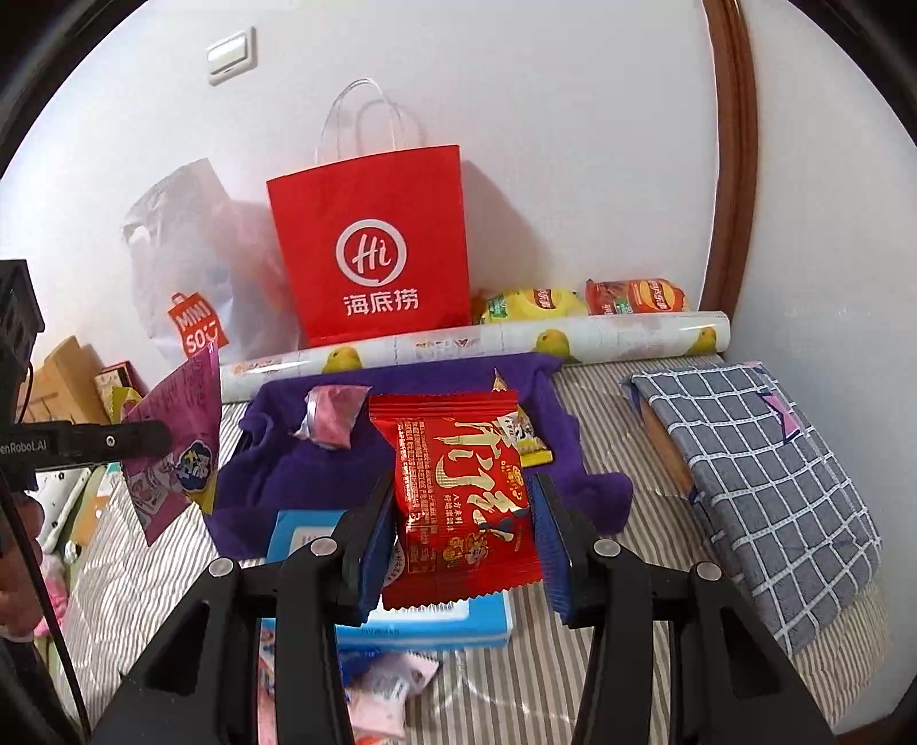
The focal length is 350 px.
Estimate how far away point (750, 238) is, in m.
0.427
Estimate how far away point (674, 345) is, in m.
0.422
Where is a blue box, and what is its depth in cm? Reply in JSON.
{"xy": [447, 625], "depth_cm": 15.9}
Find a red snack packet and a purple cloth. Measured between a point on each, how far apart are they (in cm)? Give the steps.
Red snack packet: at (465, 505), depth ≈ 10.0 cm
Purple cloth: at (321, 470), depth ≈ 31.8 cm
Offset in the image plane ≈ 14.7 cm
Depth offset = 31.8 - 10.0 = 21.8 cm
Distance = sqrt(offset in the image plane^2 + depth offset^2) = sqrt(14.7^2 + 21.8^2) = 26.3 cm
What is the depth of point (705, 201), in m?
0.451
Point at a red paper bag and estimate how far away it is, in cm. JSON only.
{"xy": [373, 247], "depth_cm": 37.6}
